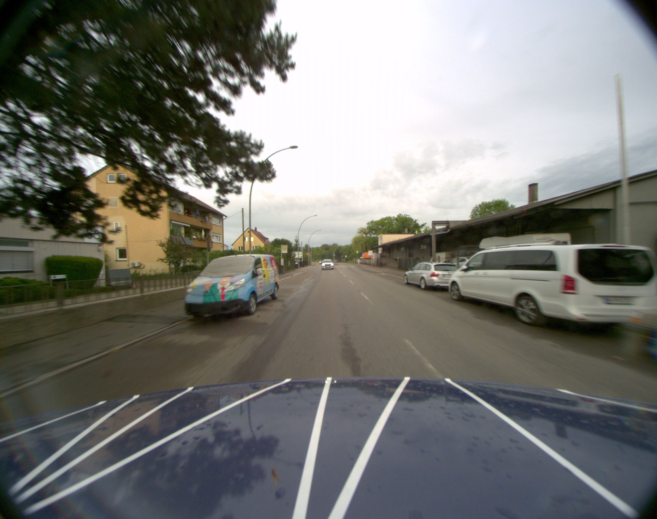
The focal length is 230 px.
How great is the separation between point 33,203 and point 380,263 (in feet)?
128

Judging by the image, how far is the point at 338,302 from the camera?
29.4ft

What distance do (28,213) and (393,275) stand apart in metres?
22.6

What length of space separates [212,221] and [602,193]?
38.8 meters

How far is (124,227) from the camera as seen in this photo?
2442 cm

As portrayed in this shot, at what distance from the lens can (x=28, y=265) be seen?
13086 millimetres

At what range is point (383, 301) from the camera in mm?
8882

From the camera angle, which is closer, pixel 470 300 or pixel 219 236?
pixel 470 300

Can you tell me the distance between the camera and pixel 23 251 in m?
12.8

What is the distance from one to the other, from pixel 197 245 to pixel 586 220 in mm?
36339

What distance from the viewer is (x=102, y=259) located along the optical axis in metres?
17.4

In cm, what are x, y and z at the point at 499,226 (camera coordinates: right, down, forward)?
(1535, -320, 2087)

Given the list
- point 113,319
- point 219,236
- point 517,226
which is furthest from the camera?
point 219,236

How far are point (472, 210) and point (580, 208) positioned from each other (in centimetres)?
3617

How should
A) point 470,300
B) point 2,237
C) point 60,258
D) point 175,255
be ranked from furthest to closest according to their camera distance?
point 175,255, point 60,258, point 2,237, point 470,300

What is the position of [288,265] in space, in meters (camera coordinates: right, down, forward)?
(-5.77, 0.43, 32.14)

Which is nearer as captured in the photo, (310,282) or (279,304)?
(279,304)

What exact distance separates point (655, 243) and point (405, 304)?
1527cm

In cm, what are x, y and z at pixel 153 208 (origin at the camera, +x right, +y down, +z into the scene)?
(-587, -177, 768)

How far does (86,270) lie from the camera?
14.5 m

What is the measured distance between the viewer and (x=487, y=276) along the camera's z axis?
22.3 feet

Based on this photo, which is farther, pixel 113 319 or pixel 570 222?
pixel 570 222

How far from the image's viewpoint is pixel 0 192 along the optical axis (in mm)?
6859
